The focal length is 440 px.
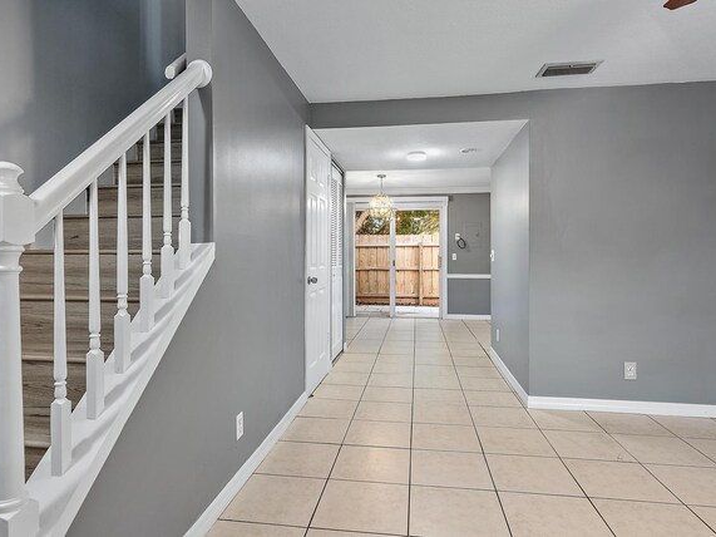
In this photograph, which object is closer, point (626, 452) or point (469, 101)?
point (626, 452)

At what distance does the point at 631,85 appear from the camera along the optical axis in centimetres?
326

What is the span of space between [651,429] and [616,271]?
111cm

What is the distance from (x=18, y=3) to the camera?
205 cm

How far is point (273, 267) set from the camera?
8.89ft

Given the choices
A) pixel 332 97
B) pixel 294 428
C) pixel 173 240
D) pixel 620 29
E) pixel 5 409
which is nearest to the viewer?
pixel 5 409

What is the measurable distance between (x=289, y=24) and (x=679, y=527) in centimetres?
303

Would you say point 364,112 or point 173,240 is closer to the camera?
point 173,240

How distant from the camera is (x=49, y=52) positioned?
7.27ft

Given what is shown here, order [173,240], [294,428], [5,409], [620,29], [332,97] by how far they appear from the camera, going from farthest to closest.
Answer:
[332,97] > [294,428] > [620,29] > [173,240] > [5,409]

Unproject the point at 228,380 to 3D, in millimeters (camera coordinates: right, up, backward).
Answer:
(-618, -536, -2073)

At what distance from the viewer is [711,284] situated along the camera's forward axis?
324cm

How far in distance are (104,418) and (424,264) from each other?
8657mm

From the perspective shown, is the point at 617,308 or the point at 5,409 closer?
the point at 5,409

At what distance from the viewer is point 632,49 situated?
106 inches

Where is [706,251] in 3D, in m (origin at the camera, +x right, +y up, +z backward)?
(2.52, 0.12, -3.23)

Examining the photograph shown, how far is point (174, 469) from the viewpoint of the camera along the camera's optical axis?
1.60 meters

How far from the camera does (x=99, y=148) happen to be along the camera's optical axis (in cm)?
119

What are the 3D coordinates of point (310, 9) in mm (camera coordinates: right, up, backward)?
(-245, 1320, -2223)

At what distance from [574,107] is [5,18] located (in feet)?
11.6

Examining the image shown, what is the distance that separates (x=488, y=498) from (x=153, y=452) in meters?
1.55

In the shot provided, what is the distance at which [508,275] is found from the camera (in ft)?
13.5

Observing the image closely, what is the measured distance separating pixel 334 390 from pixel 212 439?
190cm
